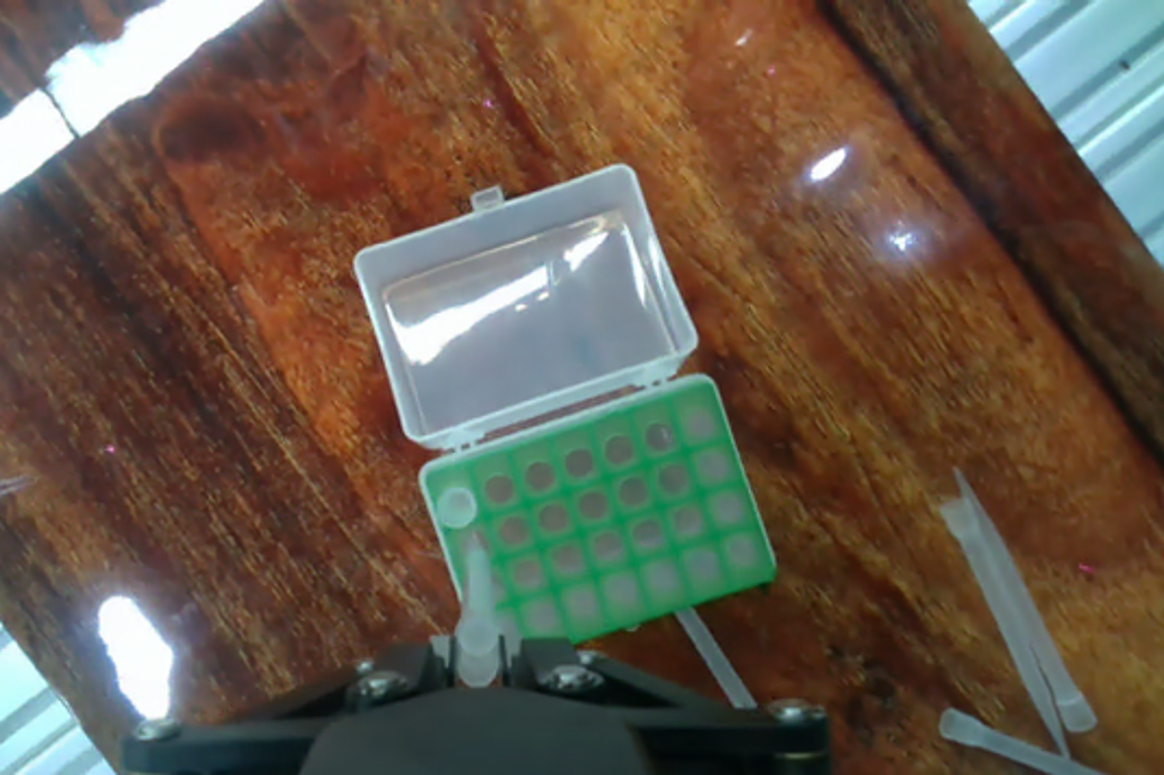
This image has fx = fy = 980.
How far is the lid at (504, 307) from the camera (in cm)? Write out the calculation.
True size ≈ 15.8 cm
Opposite edges: (382, 348), (663, 256)
Size in pixels = √((663 - 382)² + (348 - 256)²) = 296 px
Depth = focal length · true size / size in pixels = 980 · 15.8 / 296 = 52.3 cm
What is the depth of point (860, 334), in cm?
54.7
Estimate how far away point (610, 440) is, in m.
0.417
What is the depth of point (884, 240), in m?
0.545
